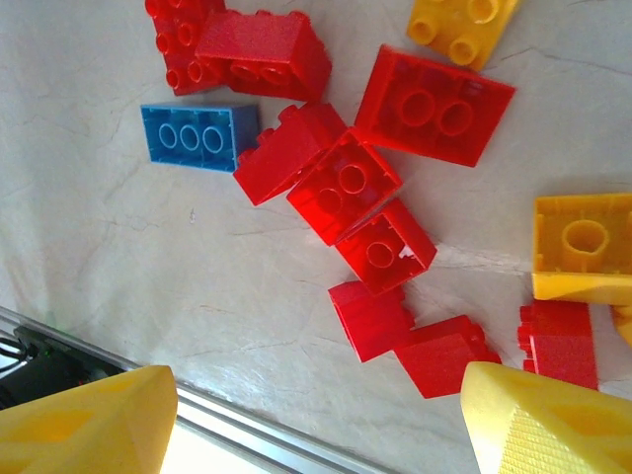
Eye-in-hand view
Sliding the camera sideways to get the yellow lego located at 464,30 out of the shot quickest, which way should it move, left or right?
Left.
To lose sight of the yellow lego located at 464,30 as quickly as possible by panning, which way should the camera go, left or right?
Left.
